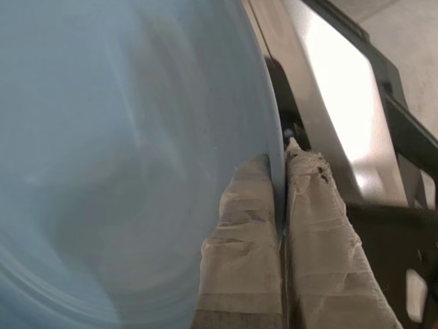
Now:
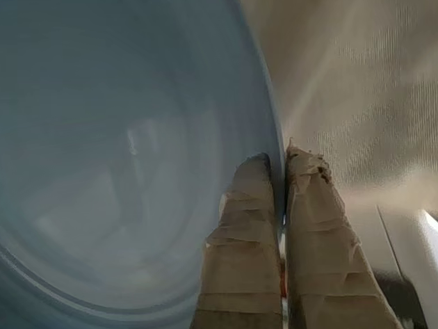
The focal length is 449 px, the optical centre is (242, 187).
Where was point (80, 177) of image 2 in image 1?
out of view
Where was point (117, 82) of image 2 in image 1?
out of view
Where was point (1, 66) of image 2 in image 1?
out of view
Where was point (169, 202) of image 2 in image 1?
out of view
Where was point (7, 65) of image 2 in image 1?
out of view
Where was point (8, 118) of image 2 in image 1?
out of view
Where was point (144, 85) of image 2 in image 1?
out of view
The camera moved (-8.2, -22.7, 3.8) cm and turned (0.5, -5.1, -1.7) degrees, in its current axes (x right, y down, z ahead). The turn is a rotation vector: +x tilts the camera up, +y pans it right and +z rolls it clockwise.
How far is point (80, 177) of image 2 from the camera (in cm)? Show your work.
Same point in image 1: out of view, so can't triangulate
Depth by eye: about 20.7 cm
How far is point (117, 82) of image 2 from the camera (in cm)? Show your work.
Same point in image 1: out of view, so can't triangulate
Depth by eye: about 18.6 cm
